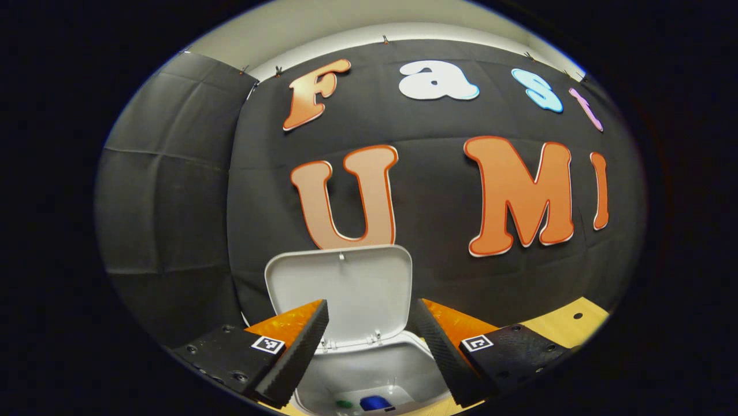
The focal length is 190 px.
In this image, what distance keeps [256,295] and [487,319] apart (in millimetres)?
827

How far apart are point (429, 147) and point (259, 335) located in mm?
503

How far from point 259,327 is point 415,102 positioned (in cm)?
61.4

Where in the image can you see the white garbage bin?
[398,361]

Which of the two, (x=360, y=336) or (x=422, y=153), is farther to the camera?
(x=422, y=153)

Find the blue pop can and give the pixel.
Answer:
[374, 402]

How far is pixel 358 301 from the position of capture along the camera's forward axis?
24.3 cm

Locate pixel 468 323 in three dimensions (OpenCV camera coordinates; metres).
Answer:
(0.064, 0.083, 0.083)

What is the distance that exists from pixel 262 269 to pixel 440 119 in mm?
789

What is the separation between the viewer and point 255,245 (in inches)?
21.85

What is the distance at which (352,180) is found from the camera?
0.495m

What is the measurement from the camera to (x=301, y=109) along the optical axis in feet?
1.892

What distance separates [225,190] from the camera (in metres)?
0.571

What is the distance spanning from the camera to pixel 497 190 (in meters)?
0.374

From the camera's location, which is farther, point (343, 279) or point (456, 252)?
point (456, 252)

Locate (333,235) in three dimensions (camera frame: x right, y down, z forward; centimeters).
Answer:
(-10.5, 9.2, 52.7)

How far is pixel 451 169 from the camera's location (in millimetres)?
418

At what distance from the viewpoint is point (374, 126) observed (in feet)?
1.607

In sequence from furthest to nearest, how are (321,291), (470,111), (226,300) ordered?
(226,300)
(470,111)
(321,291)
